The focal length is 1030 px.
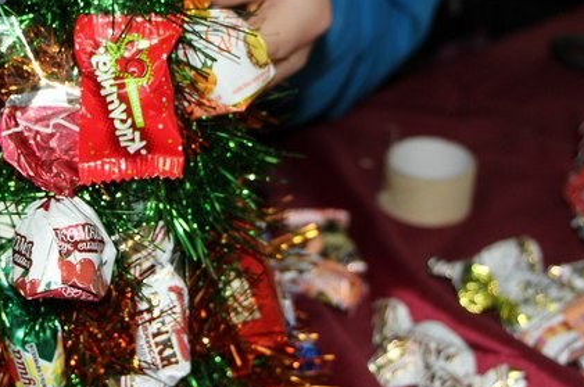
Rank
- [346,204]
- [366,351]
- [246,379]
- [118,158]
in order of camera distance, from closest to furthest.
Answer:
[118,158]
[246,379]
[366,351]
[346,204]

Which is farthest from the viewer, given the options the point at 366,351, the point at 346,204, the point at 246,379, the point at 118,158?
the point at 346,204

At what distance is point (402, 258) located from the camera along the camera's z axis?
0.85 meters

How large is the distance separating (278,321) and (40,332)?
0.15 m

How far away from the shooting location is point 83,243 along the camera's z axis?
52 centimetres

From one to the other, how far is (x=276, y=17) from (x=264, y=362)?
0.74 feet

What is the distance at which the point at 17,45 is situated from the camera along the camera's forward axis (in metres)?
0.54

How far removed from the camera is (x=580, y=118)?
107 centimetres

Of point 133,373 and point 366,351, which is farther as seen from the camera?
point 366,351

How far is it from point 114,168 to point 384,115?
0.58 metres

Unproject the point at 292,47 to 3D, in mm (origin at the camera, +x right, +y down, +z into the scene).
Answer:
(0, -98, 694)

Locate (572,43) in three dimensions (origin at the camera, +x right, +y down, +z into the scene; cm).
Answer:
(31, -17, 119)

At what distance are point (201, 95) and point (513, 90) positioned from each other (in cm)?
64

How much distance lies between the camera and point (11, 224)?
1.81 feet

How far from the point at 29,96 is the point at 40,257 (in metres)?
0.08

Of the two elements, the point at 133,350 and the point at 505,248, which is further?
the point at 505,248

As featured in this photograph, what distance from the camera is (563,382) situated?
734mm

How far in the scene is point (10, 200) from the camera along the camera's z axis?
1.81 feet

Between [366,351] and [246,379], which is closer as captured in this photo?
[246,379]

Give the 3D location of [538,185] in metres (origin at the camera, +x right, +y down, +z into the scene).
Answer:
(0.23, -0.01, 0.97)

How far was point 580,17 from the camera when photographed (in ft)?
4.25

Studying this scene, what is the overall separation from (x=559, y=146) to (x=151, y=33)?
60cm

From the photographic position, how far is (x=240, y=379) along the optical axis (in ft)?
2.08
